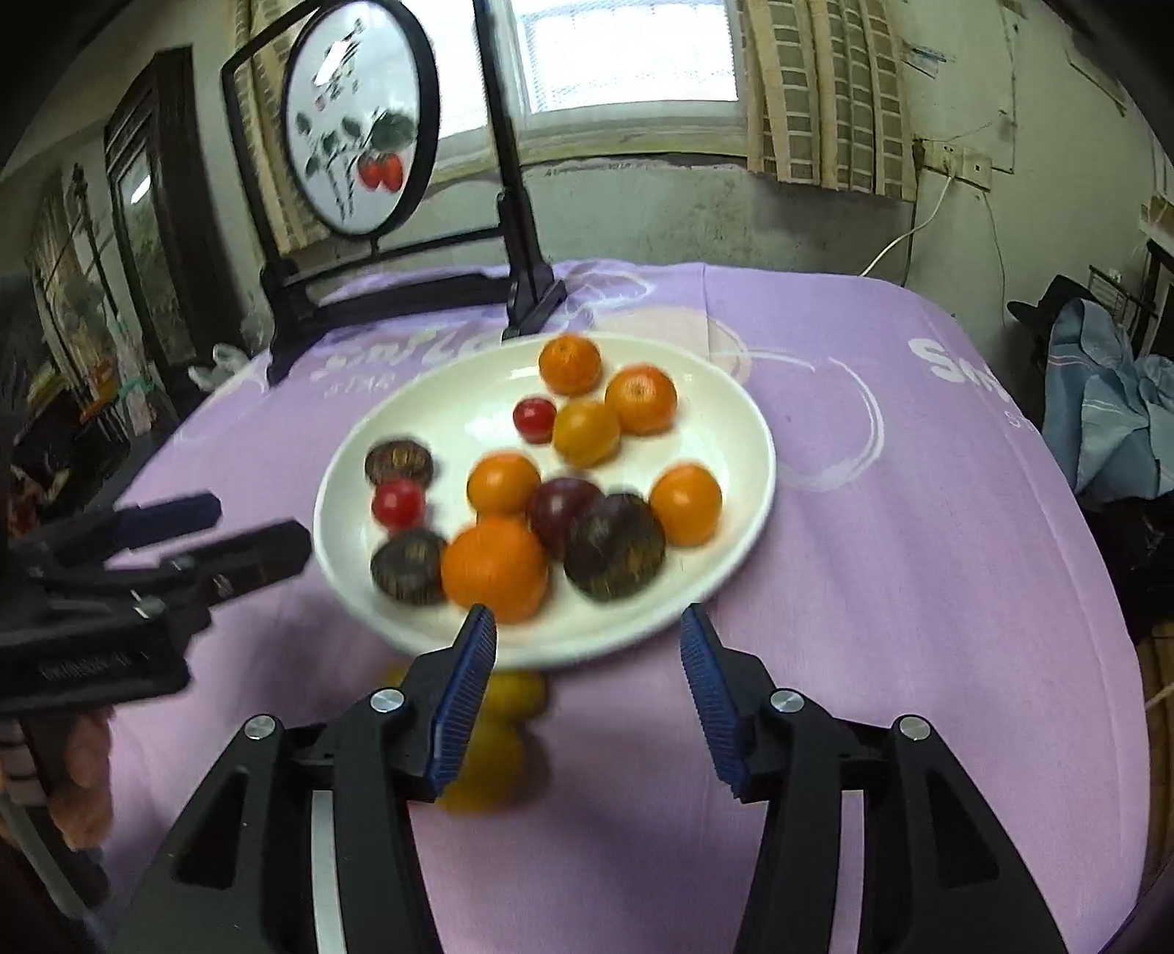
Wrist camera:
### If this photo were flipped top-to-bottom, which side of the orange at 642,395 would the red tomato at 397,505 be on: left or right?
Left.

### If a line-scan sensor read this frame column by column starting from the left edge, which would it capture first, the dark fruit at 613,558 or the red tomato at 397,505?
The red tomato.

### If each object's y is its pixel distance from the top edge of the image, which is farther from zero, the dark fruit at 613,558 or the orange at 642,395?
The dark fruit.

